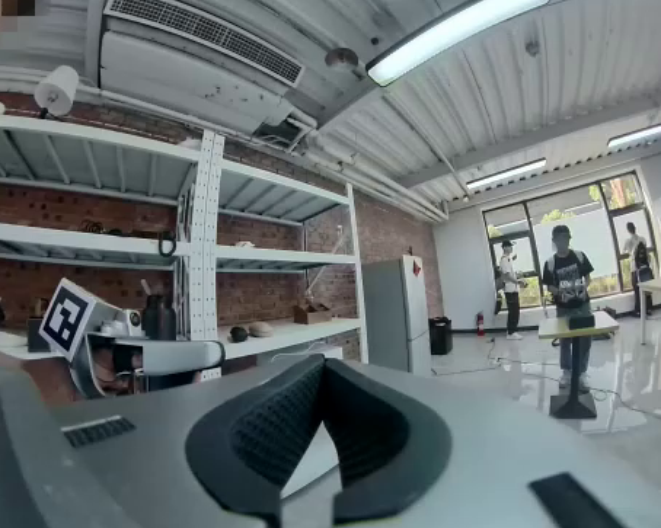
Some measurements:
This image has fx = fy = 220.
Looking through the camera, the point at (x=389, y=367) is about 2.078m away.
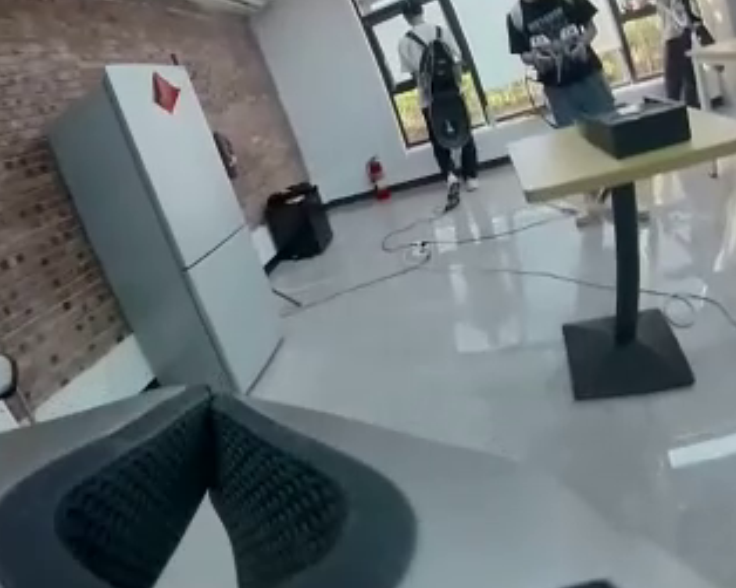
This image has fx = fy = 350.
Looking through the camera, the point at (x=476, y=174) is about 3.305m away.
